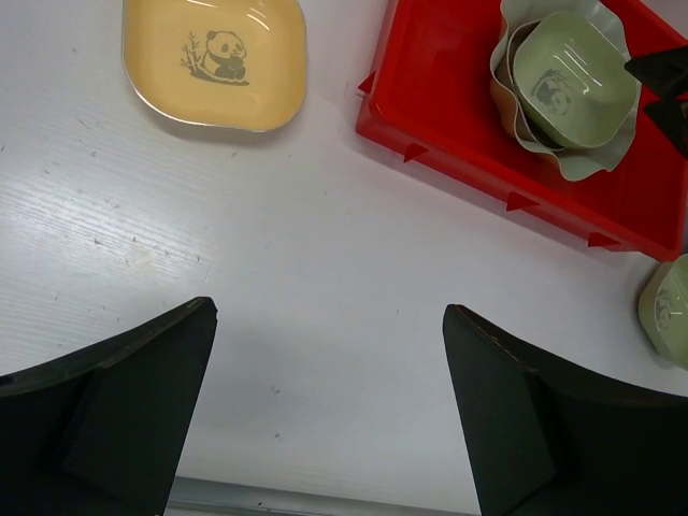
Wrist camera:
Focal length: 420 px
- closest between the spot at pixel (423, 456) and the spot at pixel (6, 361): spot at pixel (6, 361)
